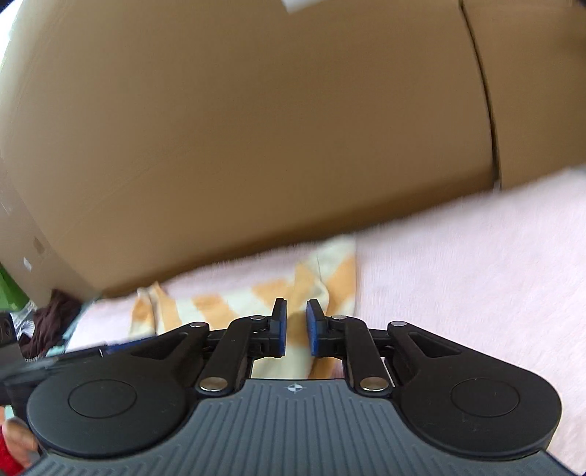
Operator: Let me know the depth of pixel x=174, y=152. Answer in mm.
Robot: 235 mm
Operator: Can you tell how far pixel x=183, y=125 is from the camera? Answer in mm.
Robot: 217 mm
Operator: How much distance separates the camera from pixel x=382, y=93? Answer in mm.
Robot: 182 mm
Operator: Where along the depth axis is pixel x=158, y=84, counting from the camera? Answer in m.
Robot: 0.191 m
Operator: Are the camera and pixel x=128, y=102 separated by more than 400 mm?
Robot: No
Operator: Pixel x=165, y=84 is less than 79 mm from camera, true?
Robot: No
